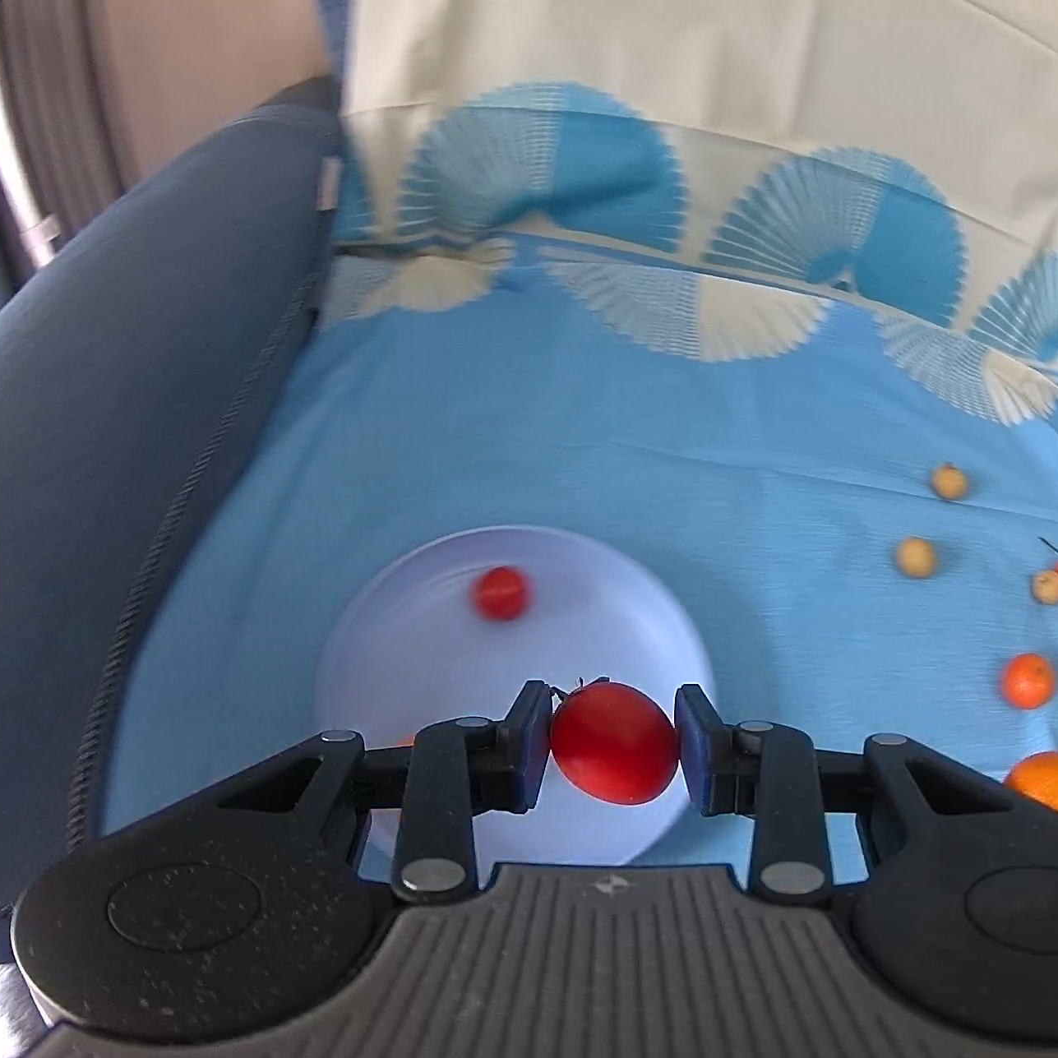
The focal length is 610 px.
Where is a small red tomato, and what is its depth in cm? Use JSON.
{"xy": [501, 593], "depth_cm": 32.0}
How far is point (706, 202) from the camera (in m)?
0.48
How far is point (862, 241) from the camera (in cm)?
49.5
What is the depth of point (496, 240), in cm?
50.1
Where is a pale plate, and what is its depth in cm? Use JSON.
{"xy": [371, 609], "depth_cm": 30.9}
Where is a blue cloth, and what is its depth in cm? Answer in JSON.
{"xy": [635, 427], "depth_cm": 42.8}
